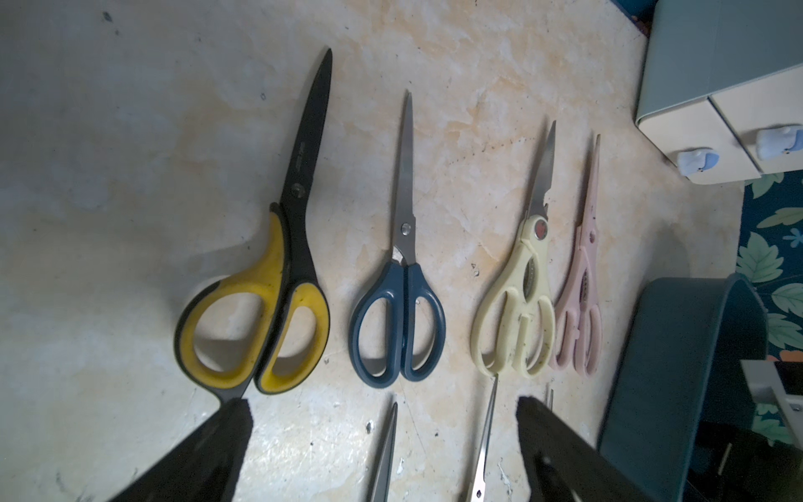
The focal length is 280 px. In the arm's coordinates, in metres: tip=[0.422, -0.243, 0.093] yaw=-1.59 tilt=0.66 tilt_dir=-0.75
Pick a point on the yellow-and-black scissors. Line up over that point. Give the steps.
Yellow-and-black scissors: at (278, 270)
Going straight down, the gripper lands at: (329, 347)
Error right in the image ≈ -0.028 m
Error up in the image ≈ 0.043 m
Image right, in the arm's axes = (cos(yaw), sin(yaw)) = (cos(-1.59), sin(-1.59)) = (-0.019, -1.000)
Image up, in the arm's axes = (-sin(yaw), cos(yaw)) = (1.000, -0.019)
Move = error right · image right + error up · image up = -0.028 · (-0.019, -1.000) + 0.043 · (1.000, -0.019) = (0.044, 0.027) m
New position = tip + move = (0.422, -0.243) + (0.044, 0.027) = (0.466, -0.216) m
Length of the move = √(0.044² + 0.027²) = 0.052 m
Lined up before moving (within 0.02 m)? 0.052 ≥ 0.02, so no
